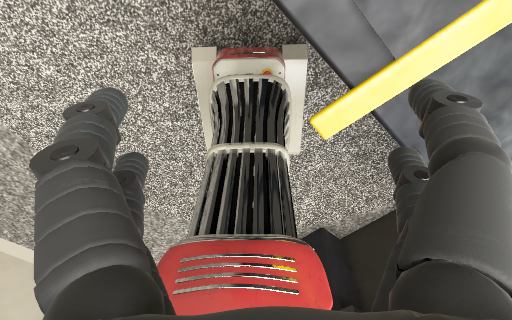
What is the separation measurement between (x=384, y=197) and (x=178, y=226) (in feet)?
4.707

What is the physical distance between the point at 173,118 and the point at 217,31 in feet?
1.637

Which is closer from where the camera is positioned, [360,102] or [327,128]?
[360,102]

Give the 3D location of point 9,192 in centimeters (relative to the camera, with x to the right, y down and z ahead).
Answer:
(-161.9, 21.3, 171.8)

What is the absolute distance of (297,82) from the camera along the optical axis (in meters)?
1.127

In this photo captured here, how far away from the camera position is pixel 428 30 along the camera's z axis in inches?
13.51

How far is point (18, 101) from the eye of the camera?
1.335 meters

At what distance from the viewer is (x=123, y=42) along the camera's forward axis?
3.810 feet

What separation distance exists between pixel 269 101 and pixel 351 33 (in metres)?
0.615

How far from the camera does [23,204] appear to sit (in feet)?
5.852

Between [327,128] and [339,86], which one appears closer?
[327,128]

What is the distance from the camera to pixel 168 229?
6.308 feet

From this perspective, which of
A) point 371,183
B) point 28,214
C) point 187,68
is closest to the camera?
point 187,68

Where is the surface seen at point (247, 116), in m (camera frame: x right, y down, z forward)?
(-0.030, -0.152, 0.911)

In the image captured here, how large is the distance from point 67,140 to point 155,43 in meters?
1.258

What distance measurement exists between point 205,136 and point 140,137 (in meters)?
0.425

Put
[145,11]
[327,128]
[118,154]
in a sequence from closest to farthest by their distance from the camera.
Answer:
[327,128] < [145,11] < [118,154]

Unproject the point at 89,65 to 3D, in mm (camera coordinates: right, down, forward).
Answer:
(-779, -442, 1223)

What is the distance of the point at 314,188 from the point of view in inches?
65.57

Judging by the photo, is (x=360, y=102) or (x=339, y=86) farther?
(x=339, y=86)

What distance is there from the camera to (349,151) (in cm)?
149.4

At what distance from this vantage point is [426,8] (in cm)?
32.8

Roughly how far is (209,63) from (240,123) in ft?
1.191
